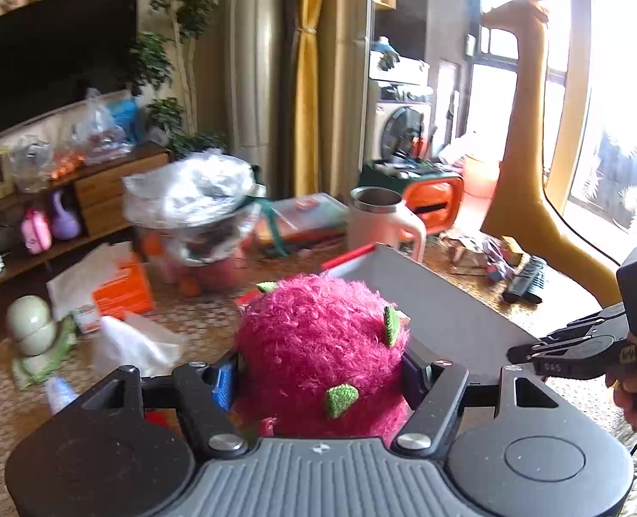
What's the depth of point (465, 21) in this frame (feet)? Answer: 6.4 ft
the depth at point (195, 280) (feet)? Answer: 1.6 ft
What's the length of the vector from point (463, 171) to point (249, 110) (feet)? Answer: 6.2 ft
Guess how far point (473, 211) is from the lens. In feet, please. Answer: 7.2 ft
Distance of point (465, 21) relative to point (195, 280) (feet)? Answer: 9.6 ft
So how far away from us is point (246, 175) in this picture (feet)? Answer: 1.6 ft
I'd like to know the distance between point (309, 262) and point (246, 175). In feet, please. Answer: 0.6 ft
